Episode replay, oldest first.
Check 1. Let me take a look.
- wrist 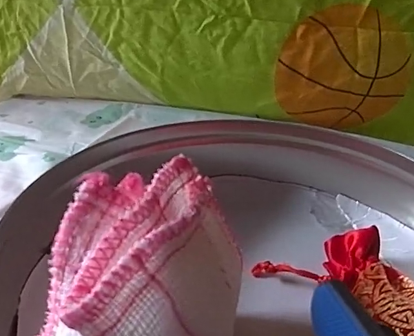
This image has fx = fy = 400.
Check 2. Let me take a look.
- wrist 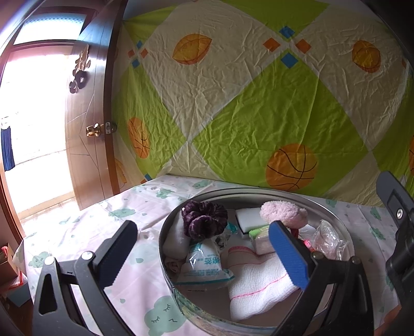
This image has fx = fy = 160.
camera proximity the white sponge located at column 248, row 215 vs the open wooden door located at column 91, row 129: the white sponge
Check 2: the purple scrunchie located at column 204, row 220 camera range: 17.5cm
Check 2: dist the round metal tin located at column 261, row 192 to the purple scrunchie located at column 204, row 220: 17.8cm
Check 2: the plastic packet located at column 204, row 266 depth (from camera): 14.8cm
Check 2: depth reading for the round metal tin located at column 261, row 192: 30.7cm
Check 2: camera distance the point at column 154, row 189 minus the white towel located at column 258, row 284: 34.4cm
